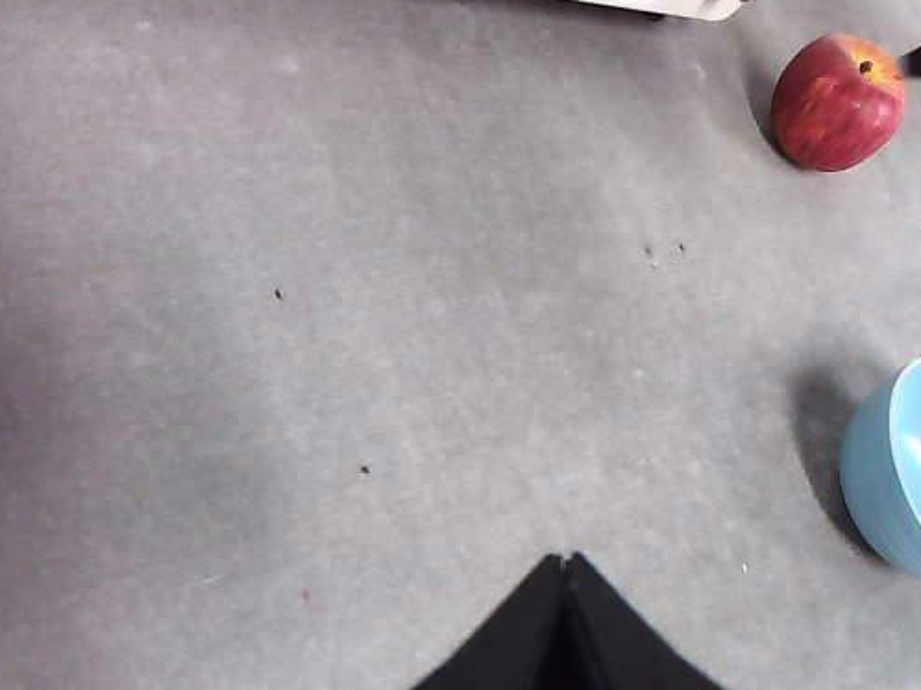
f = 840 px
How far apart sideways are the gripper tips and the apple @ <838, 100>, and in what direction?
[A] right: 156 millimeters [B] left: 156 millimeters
A
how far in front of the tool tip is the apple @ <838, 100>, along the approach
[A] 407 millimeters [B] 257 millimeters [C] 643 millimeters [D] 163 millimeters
A
